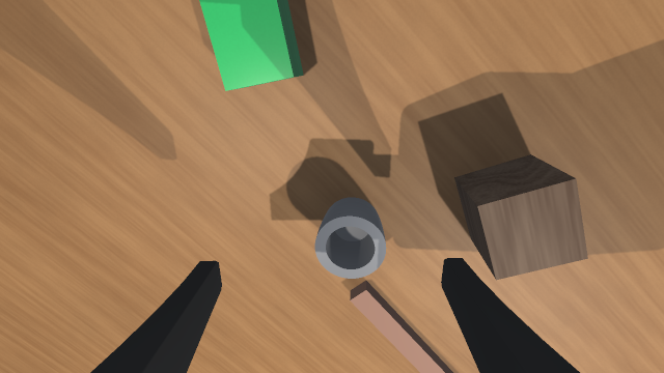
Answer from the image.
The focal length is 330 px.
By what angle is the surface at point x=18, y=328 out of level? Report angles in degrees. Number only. 0
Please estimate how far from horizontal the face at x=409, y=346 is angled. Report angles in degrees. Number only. 0
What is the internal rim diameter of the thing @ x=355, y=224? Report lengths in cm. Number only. 2.1
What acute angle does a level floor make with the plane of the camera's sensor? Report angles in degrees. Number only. 21
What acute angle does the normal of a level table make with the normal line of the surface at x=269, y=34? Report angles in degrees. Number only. 0
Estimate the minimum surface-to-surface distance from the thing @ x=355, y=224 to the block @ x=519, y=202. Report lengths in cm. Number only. 3.8
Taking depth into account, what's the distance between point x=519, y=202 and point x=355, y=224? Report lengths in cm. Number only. 6.2
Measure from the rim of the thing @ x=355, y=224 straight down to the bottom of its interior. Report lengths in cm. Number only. 2.3
